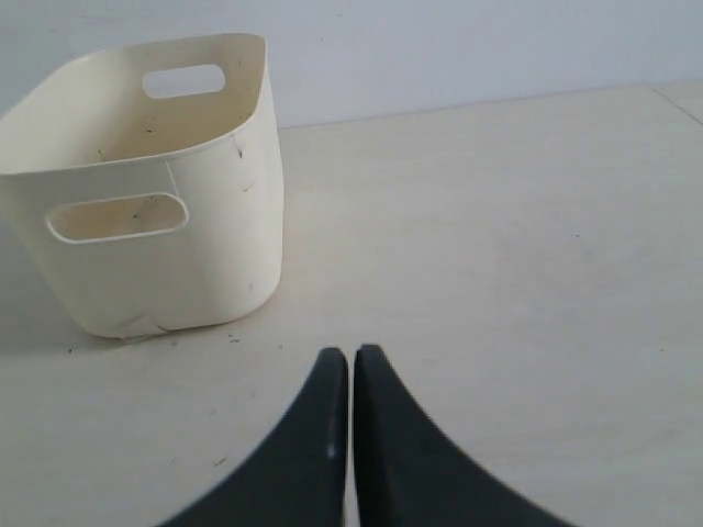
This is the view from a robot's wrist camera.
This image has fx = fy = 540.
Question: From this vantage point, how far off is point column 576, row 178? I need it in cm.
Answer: 51.4cm.

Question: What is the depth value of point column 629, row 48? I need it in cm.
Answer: 64.6cm.

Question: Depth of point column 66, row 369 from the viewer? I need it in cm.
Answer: 36.8cm.

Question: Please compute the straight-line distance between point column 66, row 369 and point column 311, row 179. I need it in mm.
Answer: 287mm.

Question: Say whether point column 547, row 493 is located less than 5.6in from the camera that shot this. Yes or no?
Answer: No.

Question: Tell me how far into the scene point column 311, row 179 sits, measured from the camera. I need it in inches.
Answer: 22.0in.

